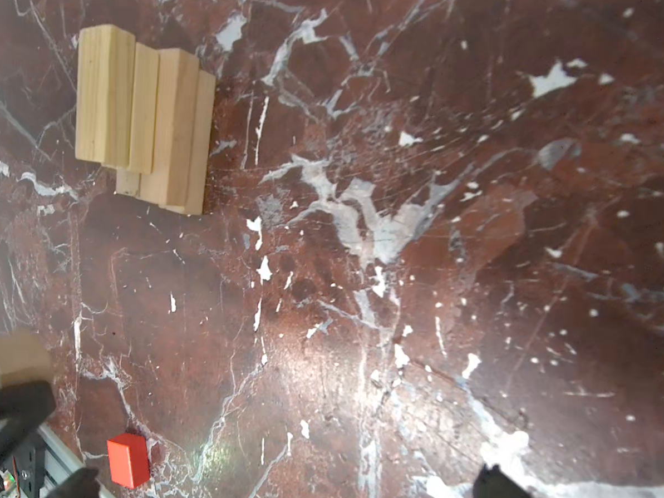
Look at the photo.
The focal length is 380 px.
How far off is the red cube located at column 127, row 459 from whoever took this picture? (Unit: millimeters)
279mm

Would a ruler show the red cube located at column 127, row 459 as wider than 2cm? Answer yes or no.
yes

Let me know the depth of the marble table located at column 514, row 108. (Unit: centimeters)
13.5cm

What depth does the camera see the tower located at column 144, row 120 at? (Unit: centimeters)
20.1cm

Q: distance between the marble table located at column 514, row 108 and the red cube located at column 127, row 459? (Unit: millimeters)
308mm

